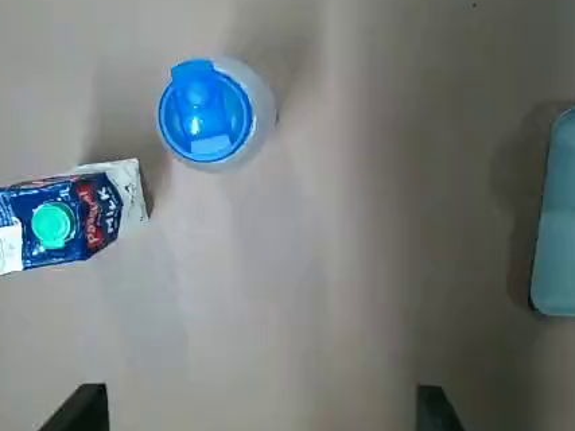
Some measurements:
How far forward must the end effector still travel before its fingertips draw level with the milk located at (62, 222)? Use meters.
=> 0.262 meters
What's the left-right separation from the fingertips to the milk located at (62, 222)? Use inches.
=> Left 7.1 inches
